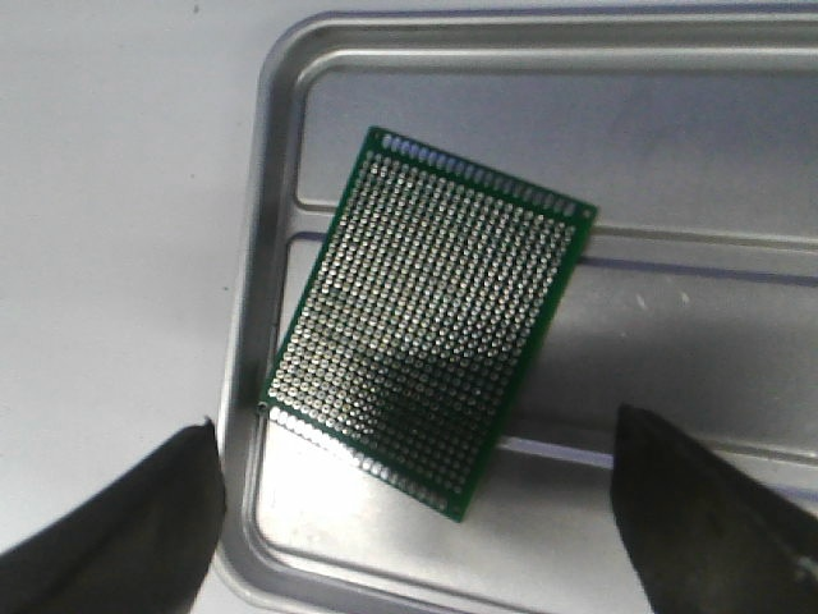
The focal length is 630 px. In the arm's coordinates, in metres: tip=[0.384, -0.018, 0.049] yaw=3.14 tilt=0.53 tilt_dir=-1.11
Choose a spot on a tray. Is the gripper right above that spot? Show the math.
Tray: pixel (275, 155)
Spot straight below the gripper: (459, 439)
Gap right in the image ≈ -0.047 m
Gap up in the image ≈ 0.075 m
Image right, in the arm's axes = (cos(yaw), sin(yaw)) = (cos(3.14), sin(3.14)) = (-1.000, 0.002)
Image up, in the arm's axes = (-sin(yaw), cos(yaw)) = (-0.002, -1.000)
Move = gap right * image right + gap up * image up = -0.047 * (-1.000, 0.002) + 0.075 * (-0.002, -1.000) = (0.047, -0.075) m
Target = tip + move = (0.384, -0.018) + (0.047, -0.075) = (0.431, -0.093) m
Length of the move = sqrt(0.047^2 + (-0.075)^2) = 0.089 m
Lined up (within 0.02 m)? 0.089 >= 0.02, so no
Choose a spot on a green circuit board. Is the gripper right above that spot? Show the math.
Green circuit board: pixel (428, 319)
Spot straight below the gripper: (459, 439)
Gap right in the image ≈ -0.007 m
Gap up in the image ≈ 0.030 m
Image right, in the arm's axes = (cos(yaw), sin(yaw)) = (cos(3.14), sin(3.14)) = (-1.000, 0.002)
Image up, in the arm's axes = (-sin(yaw), cos(yaw)) = (-0.002, -1.000)
Move = gap right * image right + gap up * image up = -0.007 * (-1.000, 0.002) + 0.030 * (-0.002, -1.000) = (0.007, -0.030) m
Target = tip + move = (0.384, -0.018) + (0.007, -0.030) = (0.391, -0.048) m
Length of the move = sqrt(0.007^2 + (-0.030)^2) = 0.031 m
Lined up (within 0.02 m)? 0.031 >= 0.02, so no
